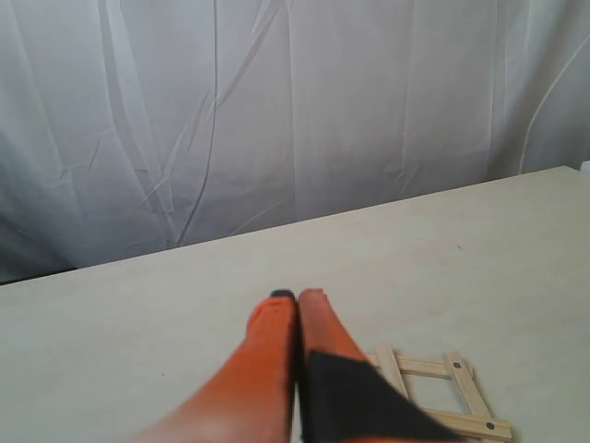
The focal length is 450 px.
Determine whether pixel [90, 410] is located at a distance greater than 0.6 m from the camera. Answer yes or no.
no
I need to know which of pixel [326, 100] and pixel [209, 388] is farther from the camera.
pixel [326, 100]
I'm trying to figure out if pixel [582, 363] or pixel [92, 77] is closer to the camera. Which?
pixel [582, 363]
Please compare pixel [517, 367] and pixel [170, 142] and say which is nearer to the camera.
pixel [517, 367]
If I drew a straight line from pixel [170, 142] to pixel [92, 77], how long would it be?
0.159 m
